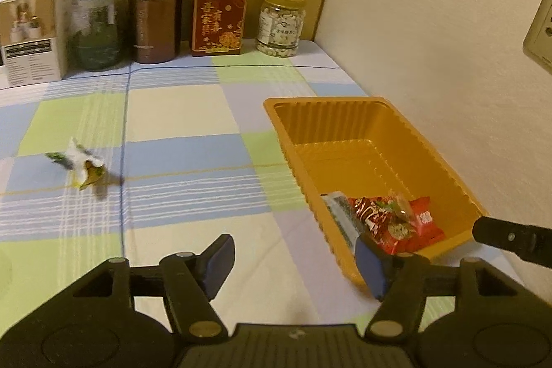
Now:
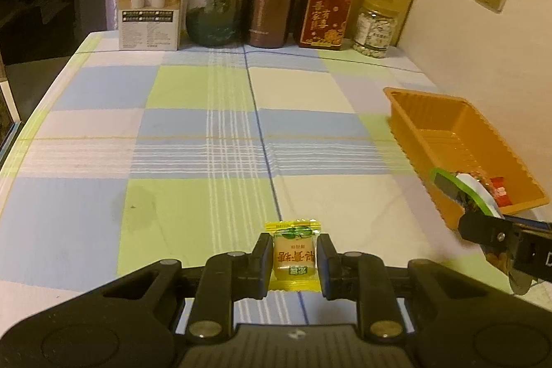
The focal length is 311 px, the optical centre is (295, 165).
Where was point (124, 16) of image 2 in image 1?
[7, 51]
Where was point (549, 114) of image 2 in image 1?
[490, 109]
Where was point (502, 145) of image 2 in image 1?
[428, 154]
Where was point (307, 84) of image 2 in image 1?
[188, 102]
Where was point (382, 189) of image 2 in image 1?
[255, 234]
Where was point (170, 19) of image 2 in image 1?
[49, 48]
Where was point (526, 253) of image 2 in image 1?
on the gripper
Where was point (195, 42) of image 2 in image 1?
[82, 67]
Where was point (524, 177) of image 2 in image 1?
[458, 194]
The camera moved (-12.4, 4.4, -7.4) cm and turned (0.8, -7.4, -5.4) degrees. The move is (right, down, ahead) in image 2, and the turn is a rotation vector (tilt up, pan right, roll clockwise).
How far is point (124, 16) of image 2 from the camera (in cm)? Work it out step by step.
Match in image 1: (7, 51)
Lens distortion: too large to triangulate
Depth by eye ≈ 50.1 cm
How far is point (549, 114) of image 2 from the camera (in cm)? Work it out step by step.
Match in image 1: (490, 109)
Lens distortion: too large to triangulate
Depth by eye ≈ 41.0 cm
